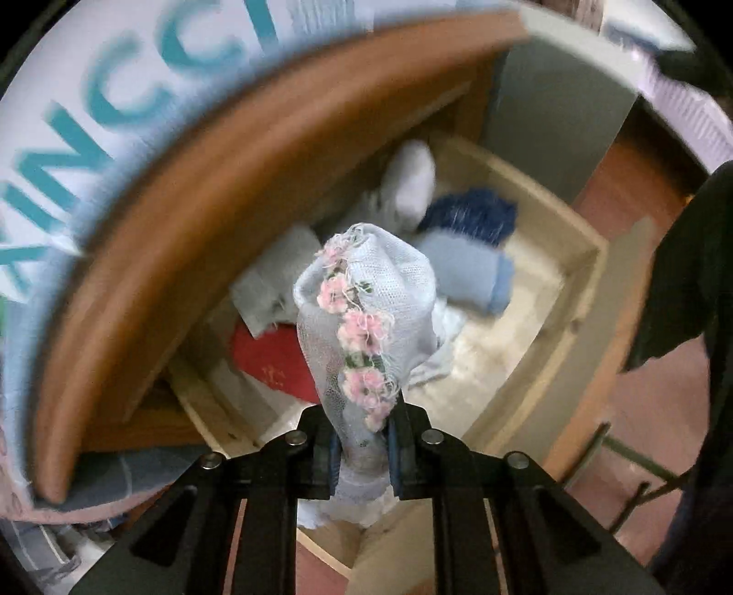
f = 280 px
Tell me the distance from the viewpoint to the point at [510, 326]. Answer in cm. Leave out the unit.
=> 23.8
If I'm looking through this camera, how far away is the point at [434, 442]? Answer in cm. Leave out the unit.
=> 7.3
Taking depth into account, what's the distance between the point at [400, 170] and the point at [383, 422]? Answer in cm. Leave out the unit.
=> 23.9
What is the distance between the point at [434, 442] and the point at [327, 386], measured point to point? Answer in cm. Leave out the unit.
=> 3.6
Distance of the point at [383, 422] from the lens? Answer in cm. Leave out the unit.
=> 8.5
what is distance of the point at [400, 170] to the camera
Answer in cm. Leave out the unit.
=> 24.8
